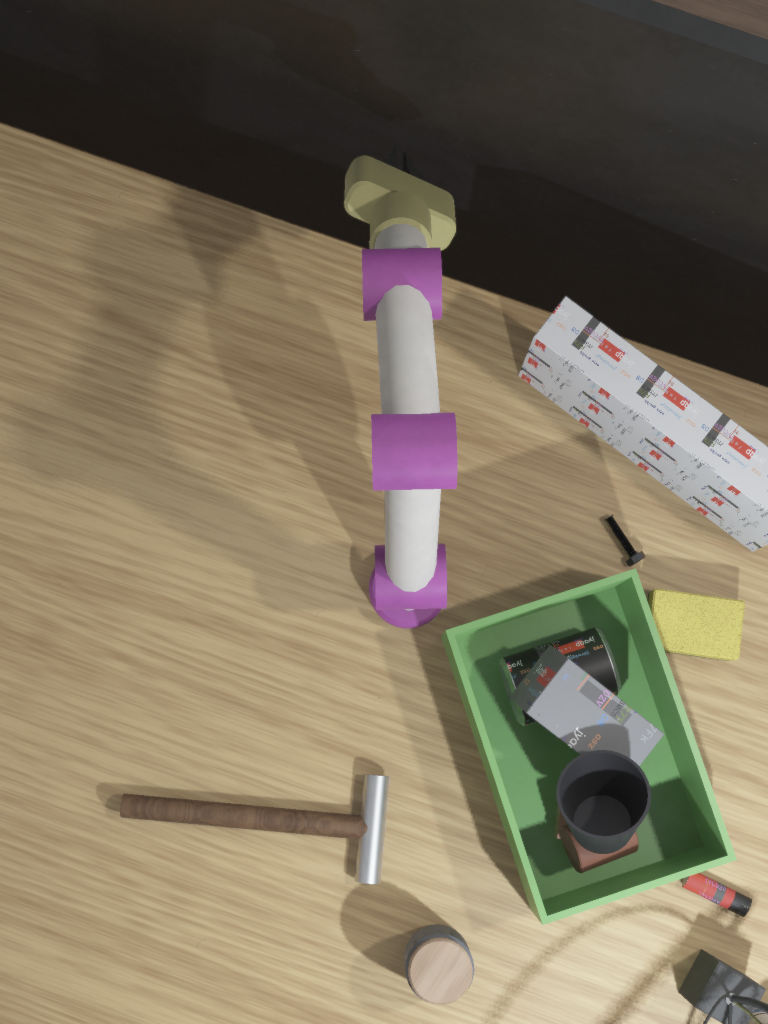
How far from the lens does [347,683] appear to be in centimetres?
170.4

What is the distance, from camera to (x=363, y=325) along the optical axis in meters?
1.75

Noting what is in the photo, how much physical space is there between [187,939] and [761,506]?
73.5 cm

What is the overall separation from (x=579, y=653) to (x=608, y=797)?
147 millimetres

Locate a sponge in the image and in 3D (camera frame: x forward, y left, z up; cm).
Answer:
[698,623], at (167.4, -32.8, -11.6)

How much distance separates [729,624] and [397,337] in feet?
1.80

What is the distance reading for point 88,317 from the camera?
1.75 metres

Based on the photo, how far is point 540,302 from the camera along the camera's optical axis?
2099 mm

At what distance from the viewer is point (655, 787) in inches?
66.42

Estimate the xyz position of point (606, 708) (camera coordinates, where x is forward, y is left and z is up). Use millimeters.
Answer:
(1568, -218, -192)

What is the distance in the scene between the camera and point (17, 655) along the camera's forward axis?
1.71 meters

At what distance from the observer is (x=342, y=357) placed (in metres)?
1.75

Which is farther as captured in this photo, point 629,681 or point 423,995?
point 629,681

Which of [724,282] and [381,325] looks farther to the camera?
[724,282]

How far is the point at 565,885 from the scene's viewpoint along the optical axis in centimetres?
167.4

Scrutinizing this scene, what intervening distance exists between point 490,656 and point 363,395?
314 millimetres

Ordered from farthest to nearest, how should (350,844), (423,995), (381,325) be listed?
(350,844) → (423,995) → (381,325)

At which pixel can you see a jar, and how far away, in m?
(438, 964), 1.567 m

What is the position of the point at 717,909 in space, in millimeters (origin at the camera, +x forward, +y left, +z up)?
(1674, -348, -415)
